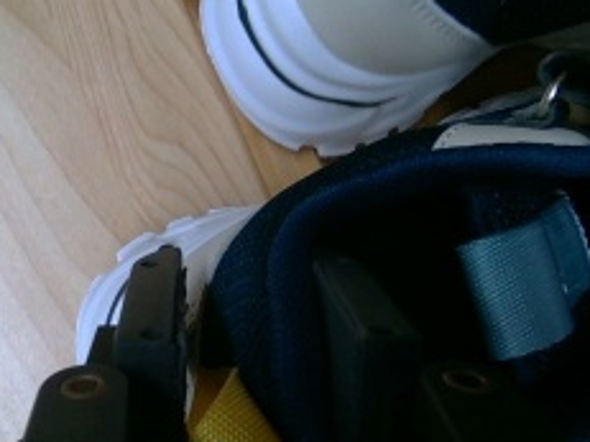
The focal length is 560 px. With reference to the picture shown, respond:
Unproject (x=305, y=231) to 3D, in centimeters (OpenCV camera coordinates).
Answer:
(0.1, 0.2, 9.2)

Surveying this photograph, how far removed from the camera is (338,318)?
0.082 m

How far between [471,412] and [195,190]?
142 millimetres

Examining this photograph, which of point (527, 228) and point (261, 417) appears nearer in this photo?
point (261, 417)

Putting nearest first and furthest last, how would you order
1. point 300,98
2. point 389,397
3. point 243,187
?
point 389,397 → point 300,98 → point 243,187

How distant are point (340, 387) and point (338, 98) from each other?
4.17 inches

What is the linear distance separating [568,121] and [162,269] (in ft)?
0.312

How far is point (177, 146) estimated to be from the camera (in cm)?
19.4

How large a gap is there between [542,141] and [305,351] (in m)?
0.069

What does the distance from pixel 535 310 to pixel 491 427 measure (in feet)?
0.198

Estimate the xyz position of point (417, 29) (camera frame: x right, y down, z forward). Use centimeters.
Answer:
(2.9, -4.7, 14.8)

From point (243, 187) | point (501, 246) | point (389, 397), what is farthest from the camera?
point (243, 187)

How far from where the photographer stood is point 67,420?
59mm

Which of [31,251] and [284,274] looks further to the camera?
[31,251]

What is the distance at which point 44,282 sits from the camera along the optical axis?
0.581ft

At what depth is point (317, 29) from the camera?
0.155m

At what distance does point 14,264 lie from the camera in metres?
0.175

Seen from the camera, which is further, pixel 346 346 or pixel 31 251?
pixel 31 251

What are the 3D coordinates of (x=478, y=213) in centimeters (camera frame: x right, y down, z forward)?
(3.6, -0.1, 11.9)

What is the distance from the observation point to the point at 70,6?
18.9cm

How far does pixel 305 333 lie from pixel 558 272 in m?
0.063

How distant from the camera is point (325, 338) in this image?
88 mm

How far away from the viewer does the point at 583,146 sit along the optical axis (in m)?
0.123
